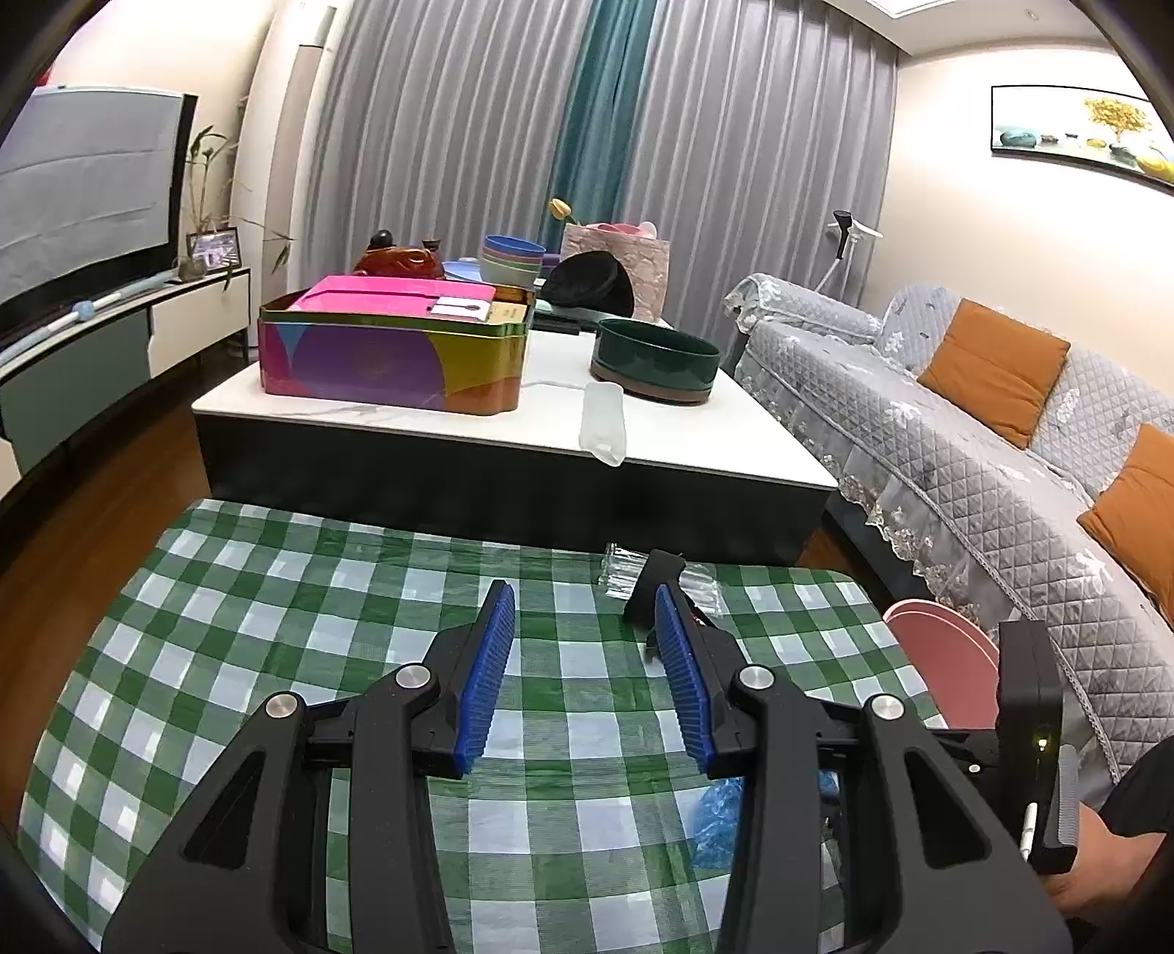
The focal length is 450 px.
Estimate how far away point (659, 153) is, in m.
1.706
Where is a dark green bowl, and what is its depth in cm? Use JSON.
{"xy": [654, 360], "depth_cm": 44.4}
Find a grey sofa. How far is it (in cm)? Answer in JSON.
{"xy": [954, 441], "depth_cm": 69.0}
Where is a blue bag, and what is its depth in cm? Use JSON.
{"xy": [716, 815], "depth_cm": 18.9}
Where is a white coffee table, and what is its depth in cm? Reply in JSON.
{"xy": [529, 434], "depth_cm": 34.2}
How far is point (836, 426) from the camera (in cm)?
107.0
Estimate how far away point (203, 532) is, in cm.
29.4
